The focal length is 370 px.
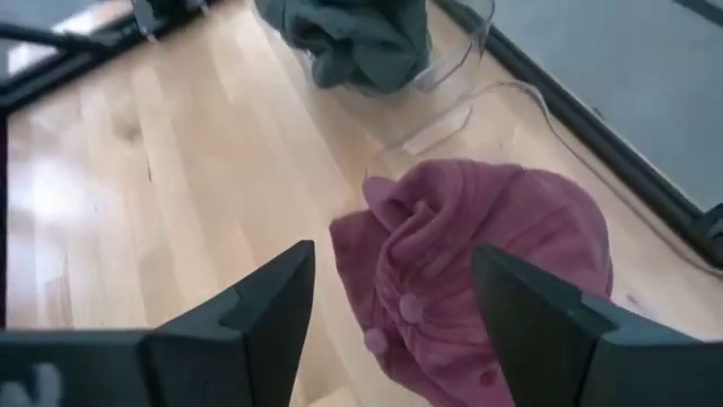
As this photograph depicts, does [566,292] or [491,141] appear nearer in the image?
[566,292]

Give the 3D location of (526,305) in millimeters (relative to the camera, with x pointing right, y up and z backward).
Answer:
(35, -22, -76)

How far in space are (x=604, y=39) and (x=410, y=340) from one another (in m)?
1.664

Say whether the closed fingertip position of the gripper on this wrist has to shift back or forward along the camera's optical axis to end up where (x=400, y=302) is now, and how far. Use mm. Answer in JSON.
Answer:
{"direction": "forward", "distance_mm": 94}

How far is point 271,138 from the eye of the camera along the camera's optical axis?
1.637 feet

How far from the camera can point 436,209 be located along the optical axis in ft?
0.680

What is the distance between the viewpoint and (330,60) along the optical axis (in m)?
0.366

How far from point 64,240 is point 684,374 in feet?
2.117

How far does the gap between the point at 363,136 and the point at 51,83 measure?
610mm

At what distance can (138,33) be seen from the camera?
25.94 inches

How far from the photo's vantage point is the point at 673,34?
134.8 centimetres

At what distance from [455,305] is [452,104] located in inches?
12.41

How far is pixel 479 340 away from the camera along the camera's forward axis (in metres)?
0.193

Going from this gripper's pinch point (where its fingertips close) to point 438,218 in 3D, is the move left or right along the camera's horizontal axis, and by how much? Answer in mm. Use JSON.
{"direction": "right", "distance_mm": 32}

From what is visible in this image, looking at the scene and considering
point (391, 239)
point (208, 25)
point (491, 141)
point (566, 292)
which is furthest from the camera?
point (208, 25)

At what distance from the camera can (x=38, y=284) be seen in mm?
484

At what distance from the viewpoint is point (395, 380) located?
0.229 metres

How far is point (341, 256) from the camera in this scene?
0.259 metres

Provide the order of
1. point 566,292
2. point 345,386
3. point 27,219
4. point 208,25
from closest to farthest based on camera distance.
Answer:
point 566,292
point 345,386
point 27,219
point 208,25

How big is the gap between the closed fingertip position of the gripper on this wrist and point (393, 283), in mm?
99

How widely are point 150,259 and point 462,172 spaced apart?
42.2 cm

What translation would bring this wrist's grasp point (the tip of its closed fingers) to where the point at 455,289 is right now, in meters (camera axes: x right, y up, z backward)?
(0.042, -0.031, -0.093)

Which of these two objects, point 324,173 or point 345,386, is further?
point 324,173

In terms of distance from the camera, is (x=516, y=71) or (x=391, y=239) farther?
(x=516, y=71)

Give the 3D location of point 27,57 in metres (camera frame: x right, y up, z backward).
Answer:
(-0.645, 0.278, -0.709)

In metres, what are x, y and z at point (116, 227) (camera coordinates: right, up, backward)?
(-0.330, -0.037, -0.495)

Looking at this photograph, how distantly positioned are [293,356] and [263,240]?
367 mm
